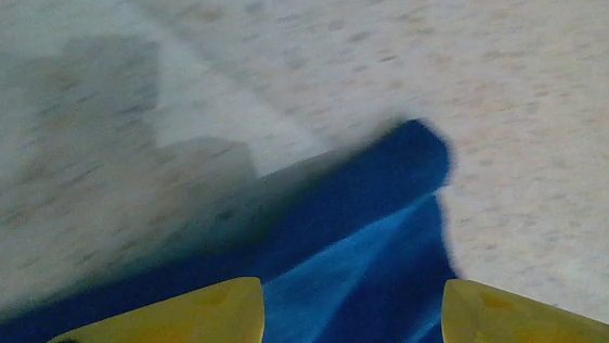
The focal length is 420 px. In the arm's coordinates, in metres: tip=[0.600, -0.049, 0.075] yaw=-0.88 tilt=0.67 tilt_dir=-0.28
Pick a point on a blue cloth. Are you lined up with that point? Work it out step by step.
Blue cloth: at (352, 269)
Where the gripper would land if it went straight down: (273, 240)
Error right in the picture ≈ 0.026 m
Error up in the picture ≈ -0.014 m
Picture right, in the arm's axes = (cos(yaw), sin(yaw)) = (cos(-0.88), sin(-0.88)) = (0.637, -0.771)
Picture up, in the arm's axes = (-sin(yaw), cos(yaw)) = (0.771, 0.637)
Move = error right × picture right + error up × picture up = 0.026 × (0.637, -0.771) + (-0.014) × (0.771, 0.637) = (0.006, -0.029) m
New position = tip + move = (0.600, -0.049) + (0.006, -0.029) = (0.606, -0.078) m
Length of the move = √(0.006² + (-0.029)²) = 0.030 m
Lined up (within 0.02 m)? 0.030 ≥ 0.02, so no
